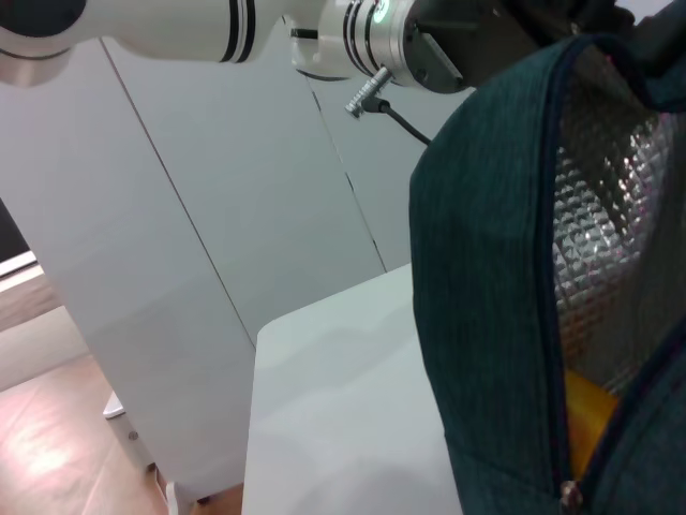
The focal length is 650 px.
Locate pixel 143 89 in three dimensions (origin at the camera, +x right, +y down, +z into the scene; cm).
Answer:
(-45.2, -37.2, 142.5)

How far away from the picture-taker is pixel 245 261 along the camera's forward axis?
153.8cm

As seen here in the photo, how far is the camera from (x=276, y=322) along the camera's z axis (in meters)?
0.699

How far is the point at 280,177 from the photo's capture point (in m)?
1.472

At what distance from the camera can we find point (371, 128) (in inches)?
56.26

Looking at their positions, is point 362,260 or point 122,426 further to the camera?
point 122,426

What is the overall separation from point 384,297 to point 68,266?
1.148 m

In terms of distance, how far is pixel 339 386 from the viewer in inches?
20.16

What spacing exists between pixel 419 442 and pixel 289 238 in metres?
1.143

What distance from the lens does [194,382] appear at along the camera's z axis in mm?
1654

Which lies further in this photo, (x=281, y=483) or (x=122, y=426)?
(x=122, y=426)

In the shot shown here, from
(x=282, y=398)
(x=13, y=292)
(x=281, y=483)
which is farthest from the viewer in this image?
(x=13, y=292)

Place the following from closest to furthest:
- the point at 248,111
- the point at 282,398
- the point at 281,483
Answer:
1. the point at 281,483
2. the point at 282,398
3. the point at 248,111

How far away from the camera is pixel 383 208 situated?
4.877 ft

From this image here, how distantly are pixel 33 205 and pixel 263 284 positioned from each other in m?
0.554

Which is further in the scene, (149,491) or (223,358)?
(149,491)

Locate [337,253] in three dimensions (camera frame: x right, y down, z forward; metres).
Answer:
(-0.031, -0.015, 1.526)

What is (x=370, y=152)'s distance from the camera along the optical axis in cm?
144.6

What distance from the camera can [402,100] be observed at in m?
1.411

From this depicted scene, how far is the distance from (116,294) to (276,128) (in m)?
0.567

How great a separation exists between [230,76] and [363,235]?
1.498 ft

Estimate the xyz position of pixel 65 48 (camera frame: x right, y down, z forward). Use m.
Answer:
(-0.179, -0.133, 0.412)

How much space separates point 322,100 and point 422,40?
1035 millimetres
